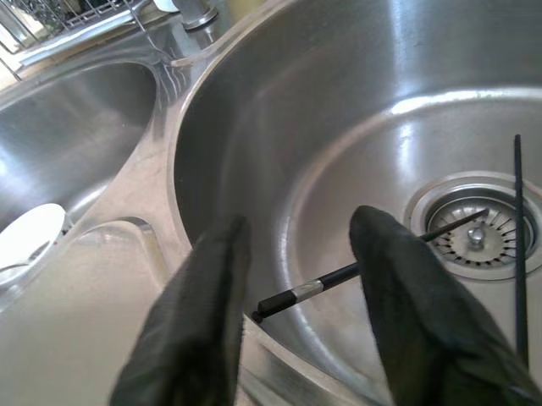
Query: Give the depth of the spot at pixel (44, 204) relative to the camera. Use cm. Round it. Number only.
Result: 44
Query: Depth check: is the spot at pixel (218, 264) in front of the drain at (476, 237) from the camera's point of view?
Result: yes
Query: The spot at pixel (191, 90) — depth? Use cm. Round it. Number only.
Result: 24
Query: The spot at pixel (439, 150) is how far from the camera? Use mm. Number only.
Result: 317
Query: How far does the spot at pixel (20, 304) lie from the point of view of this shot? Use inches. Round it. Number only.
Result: 6
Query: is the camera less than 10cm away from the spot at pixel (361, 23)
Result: no
